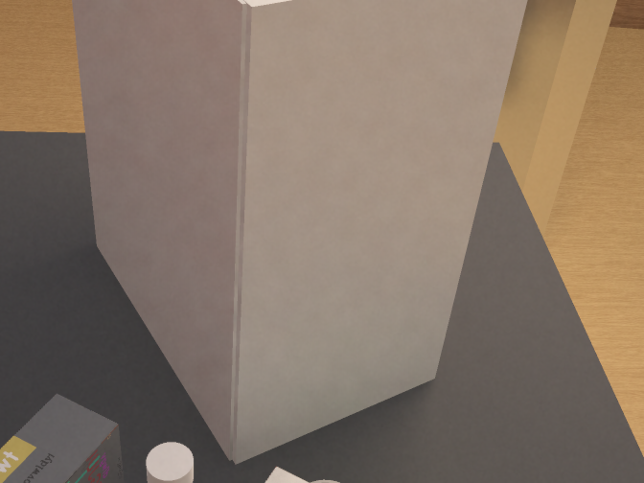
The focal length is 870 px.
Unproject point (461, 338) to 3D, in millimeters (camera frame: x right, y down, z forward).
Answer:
(176, 123, 1095)

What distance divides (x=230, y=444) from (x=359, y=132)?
37.4 centimetres

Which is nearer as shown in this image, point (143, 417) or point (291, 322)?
point (291, 322)

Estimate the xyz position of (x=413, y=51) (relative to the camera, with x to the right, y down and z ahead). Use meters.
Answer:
(0.074, -0.155, 0.704)

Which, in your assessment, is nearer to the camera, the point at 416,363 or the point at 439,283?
the point at 439,283

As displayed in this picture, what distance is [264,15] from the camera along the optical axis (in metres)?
0.607

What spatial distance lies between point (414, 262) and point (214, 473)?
0.305 metres

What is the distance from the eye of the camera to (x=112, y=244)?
109.9cm

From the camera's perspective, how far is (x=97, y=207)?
3.655 feet

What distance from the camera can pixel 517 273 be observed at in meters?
1.206

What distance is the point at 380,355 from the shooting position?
0.944 metres

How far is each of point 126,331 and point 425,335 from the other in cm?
36.5

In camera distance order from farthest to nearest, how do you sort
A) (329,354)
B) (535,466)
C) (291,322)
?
1. (535,466)
2. (329,354)
3. (291,322)

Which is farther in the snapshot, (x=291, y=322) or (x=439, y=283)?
(x=439, y=283)

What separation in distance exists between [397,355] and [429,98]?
33.0cm

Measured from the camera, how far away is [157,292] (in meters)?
0.981

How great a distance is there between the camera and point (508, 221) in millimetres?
1299

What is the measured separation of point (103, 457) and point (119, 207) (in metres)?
0.489

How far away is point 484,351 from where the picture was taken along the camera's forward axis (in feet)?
3.548

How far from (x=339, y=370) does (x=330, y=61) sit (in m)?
0.375

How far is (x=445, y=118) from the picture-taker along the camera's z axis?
0.773 metres

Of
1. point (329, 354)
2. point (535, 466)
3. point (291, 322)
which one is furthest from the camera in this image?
point (535, 466)

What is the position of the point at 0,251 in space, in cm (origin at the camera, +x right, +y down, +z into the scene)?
(-42.7, 1.3, 115.0)
